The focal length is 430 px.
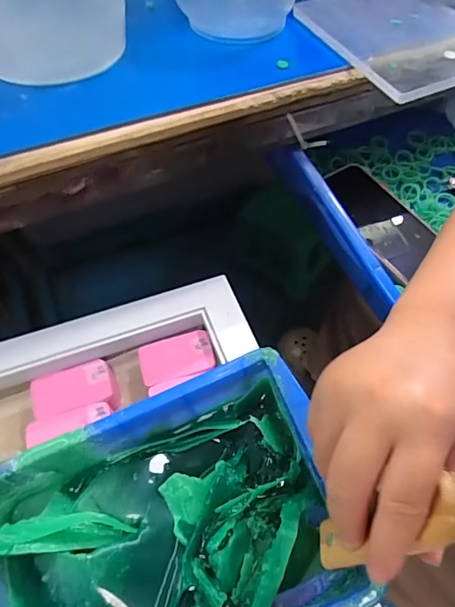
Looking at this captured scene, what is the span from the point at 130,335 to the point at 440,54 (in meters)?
0.378

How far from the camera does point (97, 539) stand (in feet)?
0.966

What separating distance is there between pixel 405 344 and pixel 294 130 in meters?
0.272

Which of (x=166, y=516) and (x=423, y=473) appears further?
(x=166, y=516)

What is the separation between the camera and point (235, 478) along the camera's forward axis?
0.280m

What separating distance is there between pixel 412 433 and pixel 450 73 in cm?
33.3

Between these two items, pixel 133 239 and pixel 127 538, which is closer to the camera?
pixel 127 538

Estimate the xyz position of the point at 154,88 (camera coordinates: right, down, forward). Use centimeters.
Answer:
(-5.6, -17.9, 41.9)

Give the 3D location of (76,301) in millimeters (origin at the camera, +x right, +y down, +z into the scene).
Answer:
(-453, 15, 1451)

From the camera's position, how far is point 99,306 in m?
1.484

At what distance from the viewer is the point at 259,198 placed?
102.4 cm

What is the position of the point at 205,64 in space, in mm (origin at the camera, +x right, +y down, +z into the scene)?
(-12, -204, 421)

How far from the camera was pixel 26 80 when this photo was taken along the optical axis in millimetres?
408

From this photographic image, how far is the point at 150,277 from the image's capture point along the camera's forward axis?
1.484m

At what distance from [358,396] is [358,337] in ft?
1.361

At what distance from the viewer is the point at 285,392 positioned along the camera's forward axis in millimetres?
295

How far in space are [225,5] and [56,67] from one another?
6.44 inches

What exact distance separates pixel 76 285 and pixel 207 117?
116.2 centimetres

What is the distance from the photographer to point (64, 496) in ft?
1.046

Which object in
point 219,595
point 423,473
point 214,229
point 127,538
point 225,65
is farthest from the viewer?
point 214,229

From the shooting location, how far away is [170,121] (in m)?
0.361

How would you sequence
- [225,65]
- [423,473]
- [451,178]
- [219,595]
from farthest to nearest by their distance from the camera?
1. [451,178]
2. [225,65]
3. [219,595]
4. [423,473]

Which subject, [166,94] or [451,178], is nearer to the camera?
[166,94]
